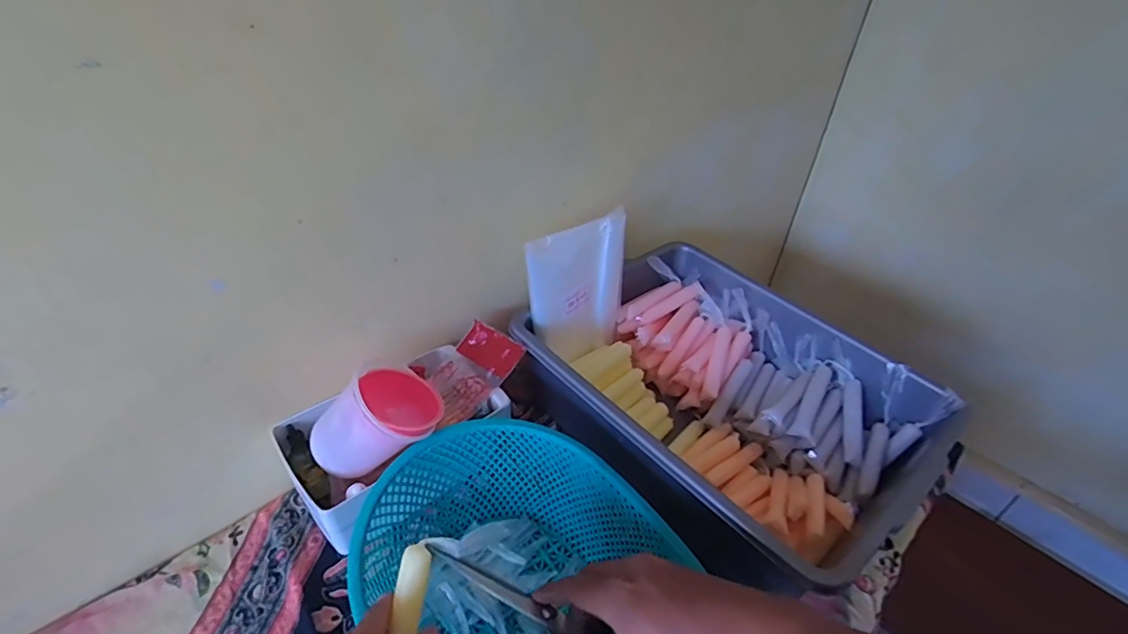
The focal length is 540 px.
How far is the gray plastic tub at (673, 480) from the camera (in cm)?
58.8
